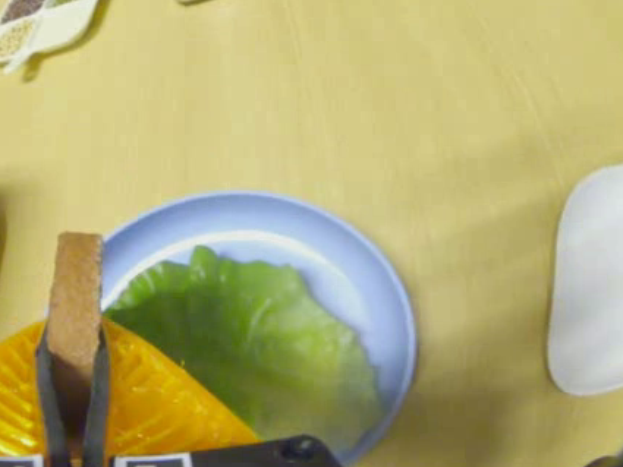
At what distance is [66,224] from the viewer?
0.311m

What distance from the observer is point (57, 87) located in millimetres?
366

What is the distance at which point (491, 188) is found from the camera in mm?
278

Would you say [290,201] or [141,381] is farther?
[290,201]

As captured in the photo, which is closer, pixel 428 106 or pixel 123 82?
pixel 428 106

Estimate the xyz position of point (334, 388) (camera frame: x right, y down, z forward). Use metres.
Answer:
(0.019, 0.085, 0.227)

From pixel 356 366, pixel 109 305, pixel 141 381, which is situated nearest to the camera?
pixel 141 381

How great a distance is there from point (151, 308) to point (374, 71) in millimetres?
230

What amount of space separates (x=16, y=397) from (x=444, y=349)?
0.691 ft

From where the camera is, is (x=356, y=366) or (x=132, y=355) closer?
(x=132, y=355)

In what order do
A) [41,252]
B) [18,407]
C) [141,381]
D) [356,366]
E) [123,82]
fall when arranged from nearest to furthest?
[18,407], [141,381], [356,366], [41,252], [123,82]

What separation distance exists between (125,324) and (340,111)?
0.663 ft

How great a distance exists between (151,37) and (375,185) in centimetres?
25.3

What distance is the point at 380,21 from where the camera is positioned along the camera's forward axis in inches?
13.45

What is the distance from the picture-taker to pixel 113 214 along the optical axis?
1.015ft

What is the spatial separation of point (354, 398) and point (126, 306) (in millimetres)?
138

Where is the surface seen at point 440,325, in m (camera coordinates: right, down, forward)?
(0.075, 0.058, 0.253)

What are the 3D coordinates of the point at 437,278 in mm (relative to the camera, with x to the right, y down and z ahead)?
(73, 30, 263)

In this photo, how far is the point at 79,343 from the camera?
0.115 meters

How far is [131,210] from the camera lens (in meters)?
0.309

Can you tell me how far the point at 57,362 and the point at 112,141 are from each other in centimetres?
26.8

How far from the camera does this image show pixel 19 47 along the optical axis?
1.258ft

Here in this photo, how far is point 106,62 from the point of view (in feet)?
1.210
